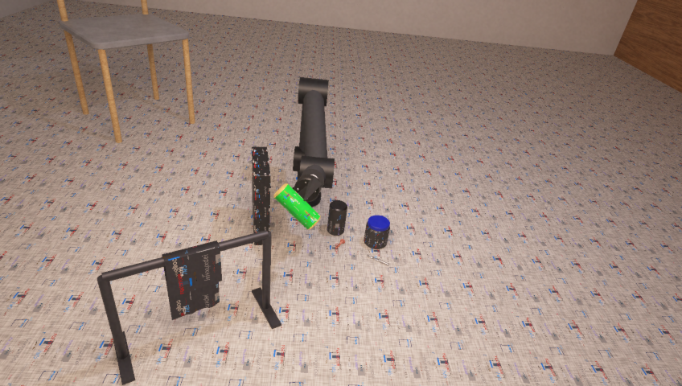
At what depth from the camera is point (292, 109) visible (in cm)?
259.6

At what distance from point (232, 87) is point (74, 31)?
39.19 inches

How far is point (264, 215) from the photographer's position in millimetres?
1506

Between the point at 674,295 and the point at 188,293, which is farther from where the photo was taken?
the point at 674,295

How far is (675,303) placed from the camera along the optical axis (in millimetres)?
1541

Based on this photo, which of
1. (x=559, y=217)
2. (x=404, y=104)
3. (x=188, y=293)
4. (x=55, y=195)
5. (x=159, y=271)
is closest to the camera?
(x=188, y=293)

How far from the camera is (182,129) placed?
7.365 ft

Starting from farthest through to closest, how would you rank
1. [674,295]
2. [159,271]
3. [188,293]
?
[674,295]
[159,271]
[188,293]

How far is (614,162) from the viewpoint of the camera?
96.53 inches

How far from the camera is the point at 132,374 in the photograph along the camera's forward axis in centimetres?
110.3

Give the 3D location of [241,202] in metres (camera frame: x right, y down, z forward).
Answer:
(-0.398, 0.037, 1.778)

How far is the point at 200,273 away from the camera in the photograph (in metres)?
1.113

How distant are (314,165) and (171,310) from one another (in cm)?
58.1

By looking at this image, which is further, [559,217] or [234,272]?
[559,217]

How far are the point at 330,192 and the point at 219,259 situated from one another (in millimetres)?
841

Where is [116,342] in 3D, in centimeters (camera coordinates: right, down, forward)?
(-55.7, 37.2, 110.0)

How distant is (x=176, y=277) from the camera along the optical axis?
3.545ft

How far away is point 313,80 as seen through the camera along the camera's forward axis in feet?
5.364

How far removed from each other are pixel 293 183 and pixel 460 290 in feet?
2.752

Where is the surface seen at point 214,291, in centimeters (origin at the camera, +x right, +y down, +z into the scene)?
(-34.7, 27.0, 121.6)

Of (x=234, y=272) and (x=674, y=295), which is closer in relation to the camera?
(x=234, y=272)

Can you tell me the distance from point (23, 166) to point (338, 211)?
1333 millimetres

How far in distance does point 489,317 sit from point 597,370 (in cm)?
31.8
